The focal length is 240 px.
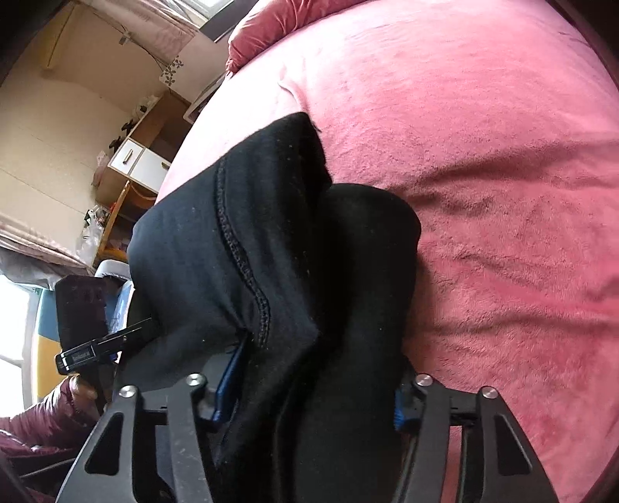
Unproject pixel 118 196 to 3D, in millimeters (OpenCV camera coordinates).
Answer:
(-1301, -511, 1220)

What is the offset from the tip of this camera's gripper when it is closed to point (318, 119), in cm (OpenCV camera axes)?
(0.8, -15.6, 3.4)

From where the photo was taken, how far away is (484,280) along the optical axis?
0.257 feet

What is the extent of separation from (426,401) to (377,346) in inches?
1.03

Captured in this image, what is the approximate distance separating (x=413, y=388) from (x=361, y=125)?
0.15 metres

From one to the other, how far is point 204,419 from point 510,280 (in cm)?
12.2

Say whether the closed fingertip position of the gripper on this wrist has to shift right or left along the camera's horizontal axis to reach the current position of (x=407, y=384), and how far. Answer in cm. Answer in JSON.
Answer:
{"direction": "right", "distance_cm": 3.5}

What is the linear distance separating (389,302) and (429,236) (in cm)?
4.2

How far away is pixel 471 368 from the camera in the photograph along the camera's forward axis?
72 mm

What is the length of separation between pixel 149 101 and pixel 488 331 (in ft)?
7.73

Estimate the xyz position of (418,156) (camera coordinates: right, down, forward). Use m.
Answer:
(0.058, -0.059, 0.106)

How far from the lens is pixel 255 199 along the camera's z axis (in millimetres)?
84

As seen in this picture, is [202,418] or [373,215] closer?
[202,418]

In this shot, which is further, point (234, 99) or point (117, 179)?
point (117, 179)

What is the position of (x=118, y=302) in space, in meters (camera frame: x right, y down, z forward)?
(-0.967, 0.164, 0.949)

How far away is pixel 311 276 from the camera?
82 millimetres

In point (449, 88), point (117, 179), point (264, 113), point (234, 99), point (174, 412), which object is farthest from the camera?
point (117, 179)

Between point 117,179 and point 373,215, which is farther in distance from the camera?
point 117,179

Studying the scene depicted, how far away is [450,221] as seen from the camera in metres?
0.09

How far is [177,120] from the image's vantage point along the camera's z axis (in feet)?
5.02

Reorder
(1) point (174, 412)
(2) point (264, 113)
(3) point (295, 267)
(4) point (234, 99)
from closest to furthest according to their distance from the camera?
(1) point (174, 412) < (3) point (295, 267) < (2) point (264, 113) < (4) point (234, 99)

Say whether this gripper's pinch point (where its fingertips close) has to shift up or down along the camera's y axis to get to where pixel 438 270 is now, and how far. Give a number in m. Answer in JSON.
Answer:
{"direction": "up", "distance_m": 0.037}

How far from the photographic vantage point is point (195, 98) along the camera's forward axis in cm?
137.2

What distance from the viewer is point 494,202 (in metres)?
0.08

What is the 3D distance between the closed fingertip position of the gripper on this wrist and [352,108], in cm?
16.1

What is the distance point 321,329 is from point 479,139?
122mm

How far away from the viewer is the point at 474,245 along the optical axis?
84mm
